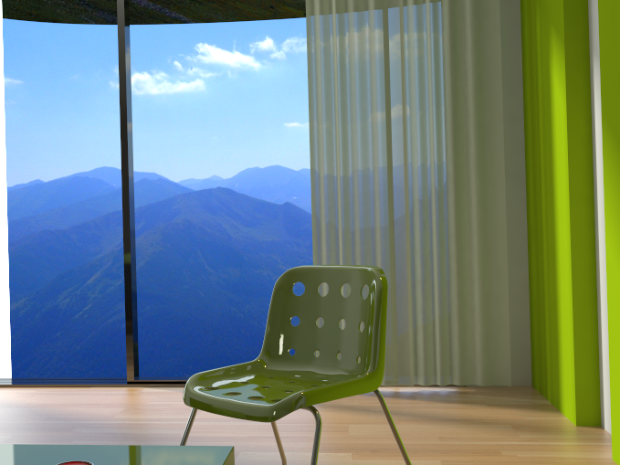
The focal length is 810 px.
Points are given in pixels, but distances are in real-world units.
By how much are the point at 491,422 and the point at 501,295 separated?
0.87 meters

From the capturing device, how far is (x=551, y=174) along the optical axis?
386cm

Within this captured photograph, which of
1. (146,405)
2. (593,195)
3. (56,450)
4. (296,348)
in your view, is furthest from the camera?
(146,405)

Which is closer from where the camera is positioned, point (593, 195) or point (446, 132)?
point (593, 195)

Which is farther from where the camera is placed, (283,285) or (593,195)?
(593,195)

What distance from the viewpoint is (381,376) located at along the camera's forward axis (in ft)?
7.75

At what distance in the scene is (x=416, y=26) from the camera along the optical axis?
4.34 meters

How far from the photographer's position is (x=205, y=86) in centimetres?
1077

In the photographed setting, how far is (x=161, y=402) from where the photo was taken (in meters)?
4.15

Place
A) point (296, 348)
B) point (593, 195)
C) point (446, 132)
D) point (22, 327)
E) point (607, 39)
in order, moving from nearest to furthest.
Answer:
point (296, 348), point (607, 39), point (593, 195), point (446, 132), point (22, 327)

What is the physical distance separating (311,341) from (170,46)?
8816mm

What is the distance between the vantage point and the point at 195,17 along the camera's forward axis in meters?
10.8

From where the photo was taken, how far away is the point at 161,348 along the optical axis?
10.7m

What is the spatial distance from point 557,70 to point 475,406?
1.61 m

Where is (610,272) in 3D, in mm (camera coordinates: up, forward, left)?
(-145, 3023, -1083)

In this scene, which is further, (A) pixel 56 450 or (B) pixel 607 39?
(B) pixel 607 39

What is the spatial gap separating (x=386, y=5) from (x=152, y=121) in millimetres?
6827

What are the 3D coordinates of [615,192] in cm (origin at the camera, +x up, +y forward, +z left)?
(14, 293, -107)

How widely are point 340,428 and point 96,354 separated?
25.0 feet

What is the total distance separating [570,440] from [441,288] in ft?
3.92

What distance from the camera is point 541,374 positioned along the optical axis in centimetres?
423

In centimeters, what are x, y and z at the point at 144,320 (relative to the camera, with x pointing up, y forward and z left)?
(-117, 1070, 221)

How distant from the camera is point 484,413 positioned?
3.83 m
